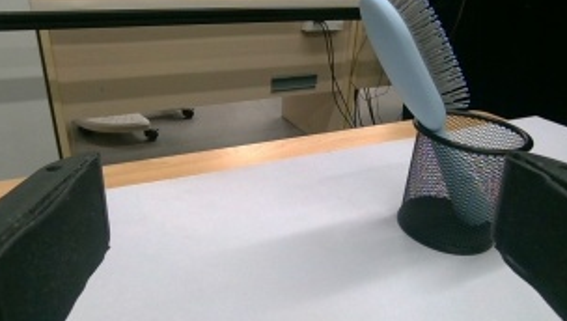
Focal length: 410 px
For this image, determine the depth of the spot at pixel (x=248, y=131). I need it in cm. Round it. Approx. 214 centimeters
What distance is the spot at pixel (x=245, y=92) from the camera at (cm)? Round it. Approx. 160 centimeters
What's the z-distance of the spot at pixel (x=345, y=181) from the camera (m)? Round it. Approx. 0.45 meters
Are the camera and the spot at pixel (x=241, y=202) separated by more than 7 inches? Yep
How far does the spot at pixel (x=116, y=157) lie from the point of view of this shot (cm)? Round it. Approx. 179 centimeters
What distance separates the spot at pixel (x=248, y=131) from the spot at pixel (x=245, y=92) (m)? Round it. Approx. 0.56 meters
